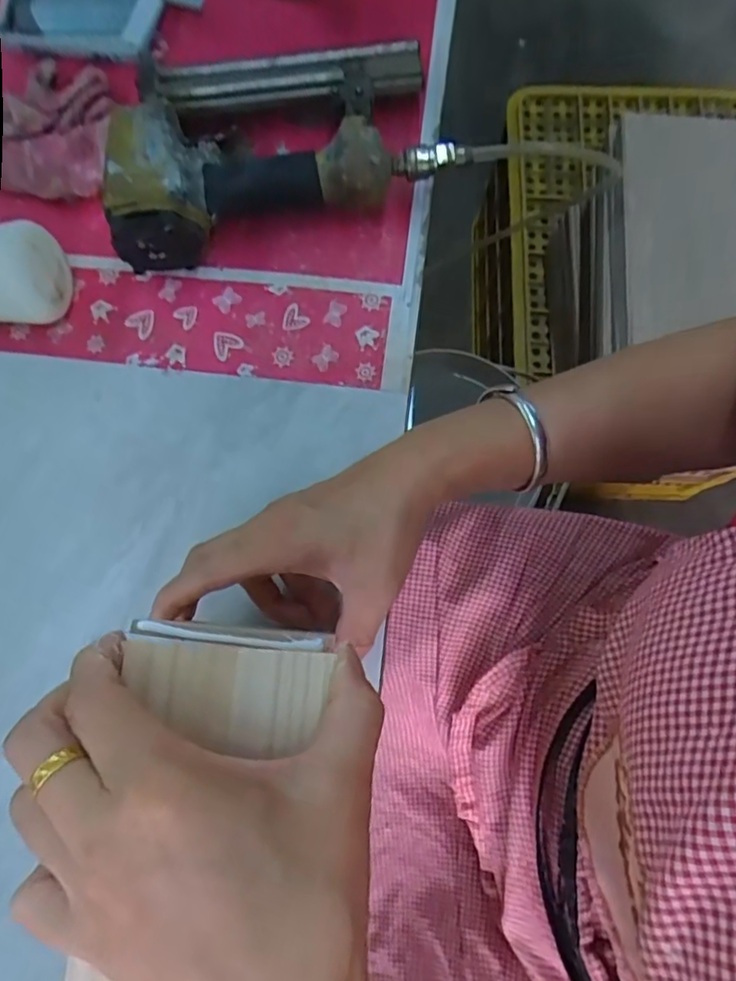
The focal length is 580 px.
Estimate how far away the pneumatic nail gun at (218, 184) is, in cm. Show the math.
Opposite edges: (102, 184), (420, 78)
True size: about 24.3 cm
Size in the image = sqrt((420 - 102)^2 + (184 - 78)^2) = 335 px
Depth = focal length * true size / size in the image = 580 * 24.3 / 335 = 42.1 cm
